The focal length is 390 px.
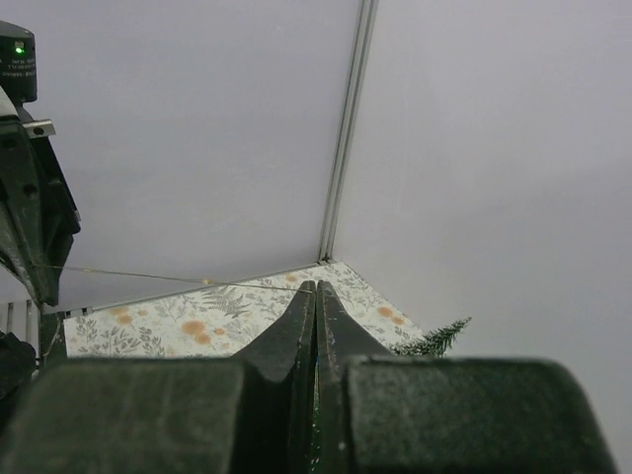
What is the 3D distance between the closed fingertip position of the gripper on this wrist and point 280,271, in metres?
0.932

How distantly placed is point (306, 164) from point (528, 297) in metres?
0.605

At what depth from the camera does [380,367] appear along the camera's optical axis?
1.29 inches

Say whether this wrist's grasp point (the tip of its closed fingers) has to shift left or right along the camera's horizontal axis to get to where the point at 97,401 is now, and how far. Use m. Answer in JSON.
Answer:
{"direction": "left", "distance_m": 0.016}

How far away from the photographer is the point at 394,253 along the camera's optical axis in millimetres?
955

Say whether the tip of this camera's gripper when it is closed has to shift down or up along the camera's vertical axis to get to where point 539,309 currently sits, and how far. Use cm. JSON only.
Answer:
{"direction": "down", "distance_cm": 10.0}

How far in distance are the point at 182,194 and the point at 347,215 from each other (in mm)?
448

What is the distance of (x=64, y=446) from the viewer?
0.095 ft

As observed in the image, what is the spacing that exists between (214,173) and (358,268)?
1.525 feet

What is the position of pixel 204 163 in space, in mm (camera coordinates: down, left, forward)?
(-175, 259, 870)

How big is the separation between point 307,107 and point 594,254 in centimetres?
67.0

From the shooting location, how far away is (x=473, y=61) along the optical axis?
0.701 metres

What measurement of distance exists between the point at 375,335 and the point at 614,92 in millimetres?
611

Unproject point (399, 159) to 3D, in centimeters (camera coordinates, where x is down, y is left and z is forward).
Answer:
(-18.9, -18.4, 89.3)

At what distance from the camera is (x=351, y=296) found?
996 mm

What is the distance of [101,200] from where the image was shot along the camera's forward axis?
790 millimetres

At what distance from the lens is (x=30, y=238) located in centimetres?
26.3

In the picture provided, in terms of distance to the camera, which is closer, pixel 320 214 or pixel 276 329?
pixel 276 329

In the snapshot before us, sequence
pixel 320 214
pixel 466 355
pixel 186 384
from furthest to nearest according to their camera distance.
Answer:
pixel 320 214 > pixel 466 355 > pixel 186 384

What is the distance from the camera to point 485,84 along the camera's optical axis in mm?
689

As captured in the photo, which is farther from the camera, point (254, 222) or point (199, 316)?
point (254, 222)

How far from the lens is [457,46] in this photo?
2.373 feet

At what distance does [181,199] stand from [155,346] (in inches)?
12.83

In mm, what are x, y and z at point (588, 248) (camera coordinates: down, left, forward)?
(11, -414, 591)

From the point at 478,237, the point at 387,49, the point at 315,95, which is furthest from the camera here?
the point at 315,95

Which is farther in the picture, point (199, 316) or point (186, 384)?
point (199, 316)

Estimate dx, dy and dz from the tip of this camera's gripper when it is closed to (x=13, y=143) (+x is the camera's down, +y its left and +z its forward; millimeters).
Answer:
(-85, 205, 109)
